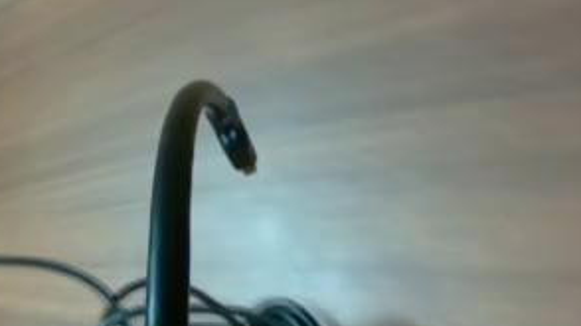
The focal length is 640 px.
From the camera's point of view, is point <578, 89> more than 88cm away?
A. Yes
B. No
B
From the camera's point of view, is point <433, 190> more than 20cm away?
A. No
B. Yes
B
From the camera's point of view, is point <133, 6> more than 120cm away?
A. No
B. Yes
A
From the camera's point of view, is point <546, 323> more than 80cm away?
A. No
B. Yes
A
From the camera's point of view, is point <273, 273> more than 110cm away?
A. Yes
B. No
B
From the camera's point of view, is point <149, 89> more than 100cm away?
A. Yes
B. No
B
